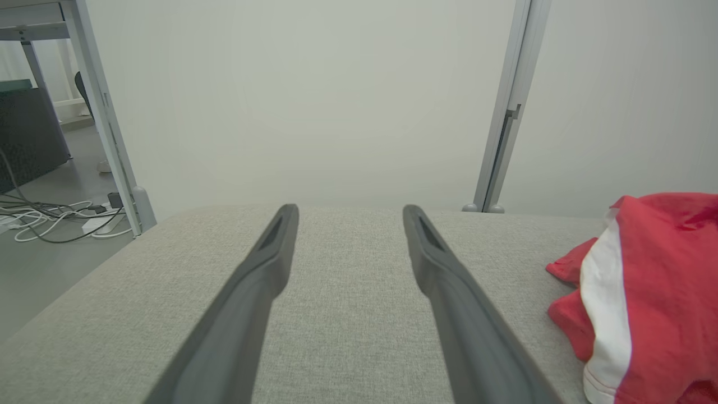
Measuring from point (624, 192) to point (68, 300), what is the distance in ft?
3.581

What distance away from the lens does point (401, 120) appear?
66.3cm

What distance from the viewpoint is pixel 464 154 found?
0.687 metres

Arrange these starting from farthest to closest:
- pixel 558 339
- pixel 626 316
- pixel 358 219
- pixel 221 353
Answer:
1. pixel 358 219
2. pixel 558 339
3. pixel 626 316
4. pixel 221 353

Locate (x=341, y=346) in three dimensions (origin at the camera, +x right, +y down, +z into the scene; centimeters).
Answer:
(-1.5, 12.3, 22.5)

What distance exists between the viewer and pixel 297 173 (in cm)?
74.3

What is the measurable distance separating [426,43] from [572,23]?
0.303m

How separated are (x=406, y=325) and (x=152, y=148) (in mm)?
830

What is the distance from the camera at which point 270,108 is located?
672mm

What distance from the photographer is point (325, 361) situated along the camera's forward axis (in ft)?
0.699

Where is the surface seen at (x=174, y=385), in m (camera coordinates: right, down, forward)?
(-0.035, 0.036, 0.050)

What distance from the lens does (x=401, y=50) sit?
0.598m

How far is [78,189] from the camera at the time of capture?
1.319 m

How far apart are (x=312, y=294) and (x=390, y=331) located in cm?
8.5

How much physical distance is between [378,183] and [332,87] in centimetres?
26.7

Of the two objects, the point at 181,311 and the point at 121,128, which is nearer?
the point at 181,311

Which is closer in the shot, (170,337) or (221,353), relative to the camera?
(221,353)

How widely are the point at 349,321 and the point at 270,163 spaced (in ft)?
1.898

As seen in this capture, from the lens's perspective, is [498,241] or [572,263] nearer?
[572,263]

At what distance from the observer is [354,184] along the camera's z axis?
2.446ft

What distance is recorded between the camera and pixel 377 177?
73.0 centimetres

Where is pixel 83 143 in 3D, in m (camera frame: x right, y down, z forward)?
(-2.140, -0.412, 2.020)

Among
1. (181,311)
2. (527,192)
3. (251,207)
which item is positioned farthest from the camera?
(527,192)
